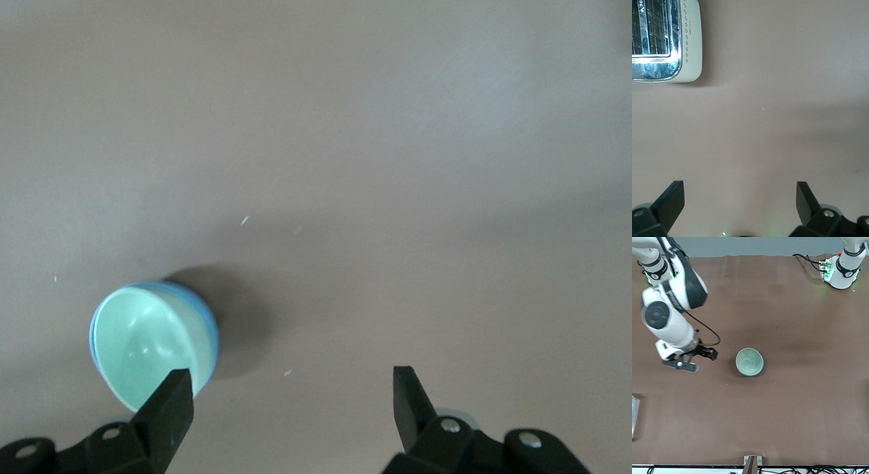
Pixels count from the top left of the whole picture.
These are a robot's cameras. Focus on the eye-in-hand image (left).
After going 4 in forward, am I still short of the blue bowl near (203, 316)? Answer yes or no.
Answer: yes
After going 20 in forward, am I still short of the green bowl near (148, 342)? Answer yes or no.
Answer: no
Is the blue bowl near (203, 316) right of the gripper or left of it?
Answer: That's left.
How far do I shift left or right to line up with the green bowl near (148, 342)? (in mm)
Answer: About 169 mm left.
